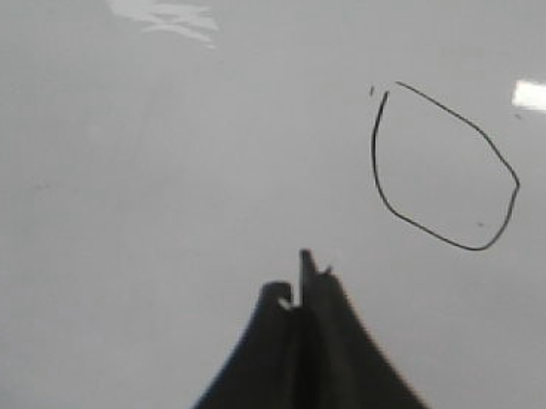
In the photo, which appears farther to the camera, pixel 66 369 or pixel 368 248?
pixel 66 369

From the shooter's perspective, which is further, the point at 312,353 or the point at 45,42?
the point at 45,42

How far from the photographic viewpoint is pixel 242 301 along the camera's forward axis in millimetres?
419

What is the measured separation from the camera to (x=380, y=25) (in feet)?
1.248

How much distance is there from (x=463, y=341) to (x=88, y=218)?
230mm

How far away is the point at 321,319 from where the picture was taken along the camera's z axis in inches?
3.91

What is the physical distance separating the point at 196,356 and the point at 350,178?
13.8 cm

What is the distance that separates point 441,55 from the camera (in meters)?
0.370

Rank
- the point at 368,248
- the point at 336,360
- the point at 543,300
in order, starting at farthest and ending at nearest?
the point at 368,248
the point at 543,300
the point at 336,360

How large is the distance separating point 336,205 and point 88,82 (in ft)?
0.567

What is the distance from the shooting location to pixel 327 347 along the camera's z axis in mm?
92

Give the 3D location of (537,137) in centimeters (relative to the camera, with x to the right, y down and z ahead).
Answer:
(13.0, -3.3, 35.6)

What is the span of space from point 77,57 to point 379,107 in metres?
0.192

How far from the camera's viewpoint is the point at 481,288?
370mm

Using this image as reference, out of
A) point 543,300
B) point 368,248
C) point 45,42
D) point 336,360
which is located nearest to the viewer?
point 336,360

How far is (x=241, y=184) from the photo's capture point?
415mm

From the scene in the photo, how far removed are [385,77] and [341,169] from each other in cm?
5.4

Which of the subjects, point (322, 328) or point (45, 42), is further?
point (45, 42)

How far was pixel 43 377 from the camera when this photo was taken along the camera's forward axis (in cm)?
47.1

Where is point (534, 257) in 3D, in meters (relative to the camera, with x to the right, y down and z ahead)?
(0.128, 0.026, 0.360)

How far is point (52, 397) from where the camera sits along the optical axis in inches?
18.50

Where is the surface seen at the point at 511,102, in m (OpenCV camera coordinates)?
(0.119, -0.051, 0.359)

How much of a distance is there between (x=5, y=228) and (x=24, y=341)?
72 mm
